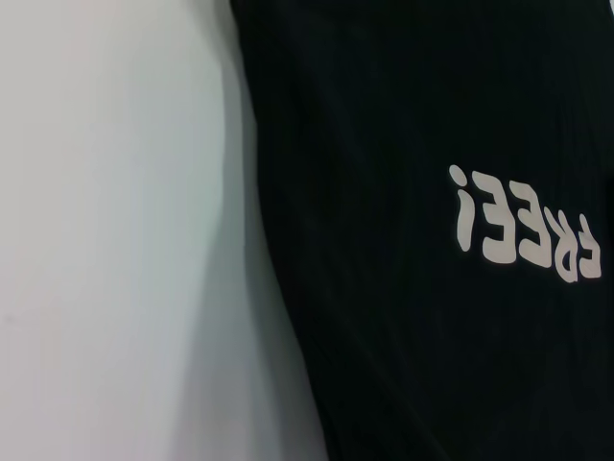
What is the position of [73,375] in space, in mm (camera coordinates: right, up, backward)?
(-63, -39, -163)

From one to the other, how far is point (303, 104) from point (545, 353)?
20.7 cm

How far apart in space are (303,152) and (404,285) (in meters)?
0.077

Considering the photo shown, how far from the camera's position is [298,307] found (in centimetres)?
21.5

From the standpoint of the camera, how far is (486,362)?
29.0 centimetres

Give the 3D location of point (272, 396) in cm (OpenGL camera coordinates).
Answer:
(-1.0, -5.7, -20.5)

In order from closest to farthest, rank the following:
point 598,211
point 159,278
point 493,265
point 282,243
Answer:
point 159,278 < point 282,243 < point 493,265 < point 598,211

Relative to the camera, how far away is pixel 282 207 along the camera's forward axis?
0.223 metres

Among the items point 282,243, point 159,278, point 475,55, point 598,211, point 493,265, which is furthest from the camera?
point 598,211

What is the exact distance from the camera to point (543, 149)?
40.8 cm

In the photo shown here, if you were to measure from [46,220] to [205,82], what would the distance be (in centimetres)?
8.5

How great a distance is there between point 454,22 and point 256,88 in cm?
19.3

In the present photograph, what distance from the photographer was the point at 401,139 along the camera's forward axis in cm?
29.0

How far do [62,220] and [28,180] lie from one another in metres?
0.015

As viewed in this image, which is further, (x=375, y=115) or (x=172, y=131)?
(x=375, y=115)

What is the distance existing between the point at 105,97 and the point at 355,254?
11.1 centimetres

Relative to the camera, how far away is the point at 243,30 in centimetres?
23.7

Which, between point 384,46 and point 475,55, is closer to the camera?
point 384,46

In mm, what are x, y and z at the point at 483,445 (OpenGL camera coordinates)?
(84, -97, -270)

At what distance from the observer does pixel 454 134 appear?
0.334m

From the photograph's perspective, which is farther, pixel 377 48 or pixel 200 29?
pixel 377 48

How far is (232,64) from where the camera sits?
0.774 ft

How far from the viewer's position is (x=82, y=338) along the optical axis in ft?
0.548
